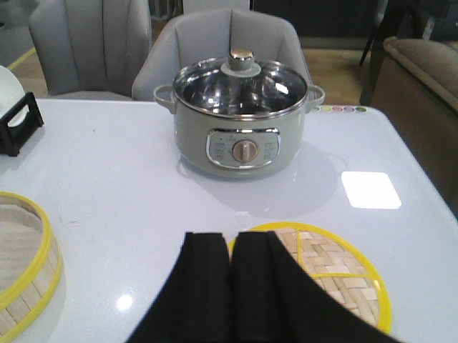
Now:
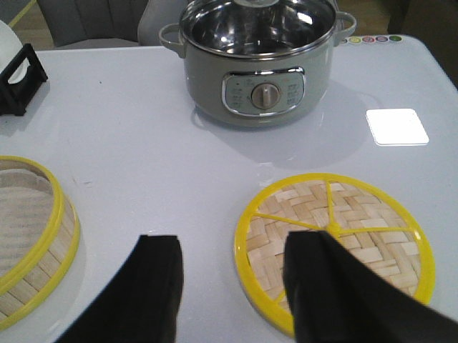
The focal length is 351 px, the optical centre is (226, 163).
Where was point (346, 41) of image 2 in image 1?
[318, 109]
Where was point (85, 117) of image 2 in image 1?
[76, 161]
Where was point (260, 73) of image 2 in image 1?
[241, 131]
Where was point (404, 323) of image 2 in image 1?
on the gripper
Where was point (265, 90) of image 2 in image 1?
[244, 146]
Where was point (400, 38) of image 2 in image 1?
[365, 110]
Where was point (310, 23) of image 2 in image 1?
[286, 92]
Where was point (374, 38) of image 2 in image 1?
[342, 108]
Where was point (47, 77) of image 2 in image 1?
[43, 123]
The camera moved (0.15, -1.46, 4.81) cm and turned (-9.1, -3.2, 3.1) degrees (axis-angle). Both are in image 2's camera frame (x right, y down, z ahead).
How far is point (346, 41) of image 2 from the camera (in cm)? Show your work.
In image 1: (318, 109)
Lens distortion: small
Without the rotation = (318, 109) rotated by (9.1, 3.2, -3.1) degrees = (339, 43)
Shift in x = 339 − 346 = -7 px, too small to triangulate
Estimated depth ≈ 75.5 cm
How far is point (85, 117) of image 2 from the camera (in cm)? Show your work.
In image 1: (76, 161)
Lens distortion: small
Without the rotation = (76, 161) rotated by (9.1, 3.2, -3.1) degrees = (96, 113)
Shift in x = 96 − 85 = 11 px
Pixels from centre = 96 − 226 = -130 px
Depth = (focal length × move right − pixels from centre × move ahead) ÷ shift = (351 × 0.15 − (-130) × 4.81) ÷ 11 = (52.65 − (-625.3)) ÷ 11 = 677.95 ÷ 11 = 61.6 cm
